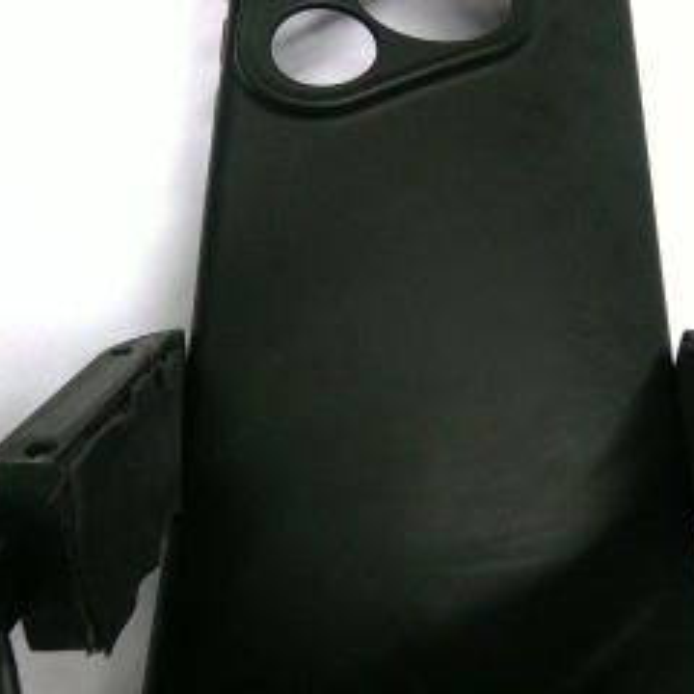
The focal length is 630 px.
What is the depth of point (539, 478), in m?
0.09
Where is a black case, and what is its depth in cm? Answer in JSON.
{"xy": [435, 542], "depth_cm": 8.7}
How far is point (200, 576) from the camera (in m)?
0.09
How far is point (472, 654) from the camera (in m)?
0.08
